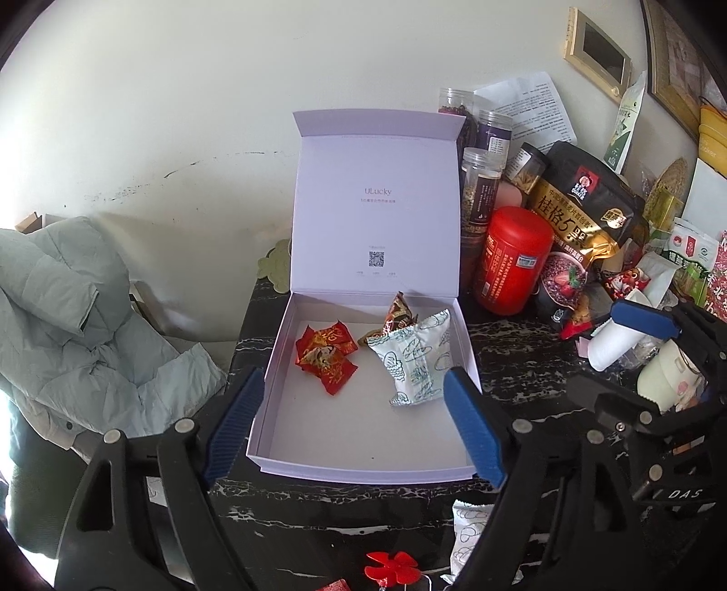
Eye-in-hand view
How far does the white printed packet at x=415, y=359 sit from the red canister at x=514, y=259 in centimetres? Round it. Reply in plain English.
Just about 21 centimeters.
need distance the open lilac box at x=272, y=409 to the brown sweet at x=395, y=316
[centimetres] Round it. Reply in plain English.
I'd say 18 centimeters.
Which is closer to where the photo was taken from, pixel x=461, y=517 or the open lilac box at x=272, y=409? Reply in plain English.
Should be pixel x=461, y=517.
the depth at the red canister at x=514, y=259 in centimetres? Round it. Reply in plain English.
Approximately 34 centimeters.
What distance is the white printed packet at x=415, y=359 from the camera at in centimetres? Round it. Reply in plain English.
Approximately 27 centimeters.
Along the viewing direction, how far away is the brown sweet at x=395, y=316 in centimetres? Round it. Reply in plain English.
That's 33 centimeters.
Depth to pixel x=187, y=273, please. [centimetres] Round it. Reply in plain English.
Roughly 62 centimeters.
